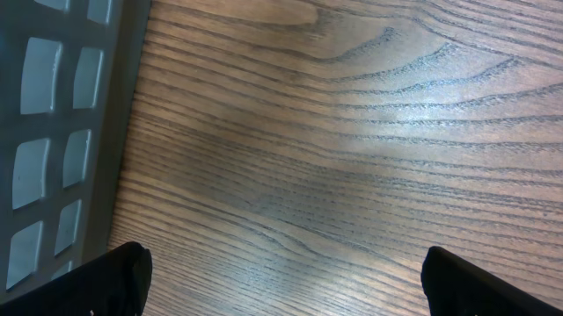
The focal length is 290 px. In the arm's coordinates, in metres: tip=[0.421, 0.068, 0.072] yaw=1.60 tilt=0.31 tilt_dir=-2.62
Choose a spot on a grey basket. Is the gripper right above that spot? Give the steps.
Grey basket: pixel (71, 39)
Spot straight below the gripper: (300, 192)
Gap right in the image ≈ -0.080 m
Gap up in the image ≈ 0.074 m
Image right, in the arm's axes = (cos(yaw), sin(yaw)) = (cos(1.60), sin(1.60)) = (-0.029, 1.000)
Image up, in the arm's axes = (-sin(yaw), cos(yaw)) = (-1.000, -0.029)
Move = gap right × image right + gap up × image up = -0.080 × (-0.029, 1.000) + 0.074 × (-1.000, -0.029) = (-0.072, -0.082) m
New position = tip + move = (0.421, 0.068) + (-0.072, -0.082) = (0.349, -0.014) m
Distance to move = √((-0.072)² + (-0.082)²) = 0.109 m
Lined up (within 0.02 m)? 0.109 ≥ 0.02, so no
